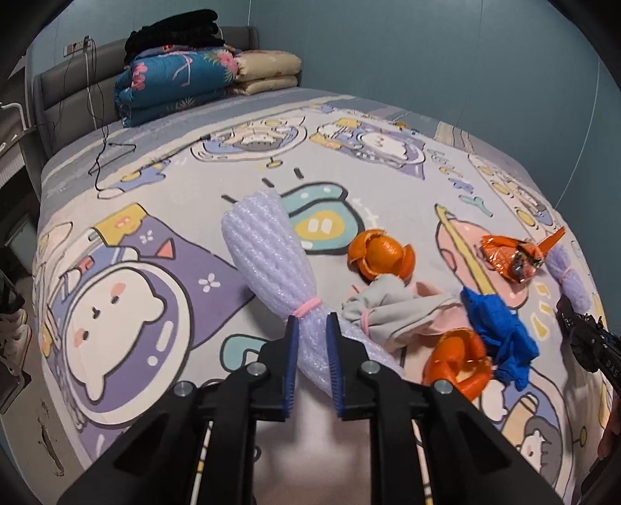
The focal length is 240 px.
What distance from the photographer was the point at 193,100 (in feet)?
3.016

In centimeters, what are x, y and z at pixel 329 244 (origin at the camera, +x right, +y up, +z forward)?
(1.9, 1.9, 24.2)

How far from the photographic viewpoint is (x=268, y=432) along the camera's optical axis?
0.380ft

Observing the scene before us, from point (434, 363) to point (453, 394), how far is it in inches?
3.61

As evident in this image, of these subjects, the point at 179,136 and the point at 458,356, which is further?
the point at 179,136

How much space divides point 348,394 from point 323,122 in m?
0.620

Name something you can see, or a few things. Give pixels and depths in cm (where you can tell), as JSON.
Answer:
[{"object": "blue glove", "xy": [499, 334], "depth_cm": 14.8}, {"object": "black cable", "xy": [97, 164]}, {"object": "grey-pink cloth wad", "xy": [392, 311], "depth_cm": 14.3}, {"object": "cartoon sheet", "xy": [163, 249], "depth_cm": 21.7}, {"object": "orange snack wrapper", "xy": [512, 256], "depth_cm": 22.0}]

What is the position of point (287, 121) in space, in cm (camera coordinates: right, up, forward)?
(-5.9, 35.5, 52.0)

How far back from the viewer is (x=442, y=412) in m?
0.051

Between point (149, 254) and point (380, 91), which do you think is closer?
point (149, 254)

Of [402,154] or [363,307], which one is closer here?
[363,307]

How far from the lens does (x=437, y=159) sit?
447mm

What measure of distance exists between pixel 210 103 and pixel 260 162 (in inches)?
41.27

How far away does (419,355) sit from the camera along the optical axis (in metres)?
0.163

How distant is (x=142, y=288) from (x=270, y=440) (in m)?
0.167

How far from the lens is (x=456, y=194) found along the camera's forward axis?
350 mm

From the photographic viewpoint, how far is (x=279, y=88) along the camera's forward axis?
51.73 inches

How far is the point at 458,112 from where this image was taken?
3.416 feet
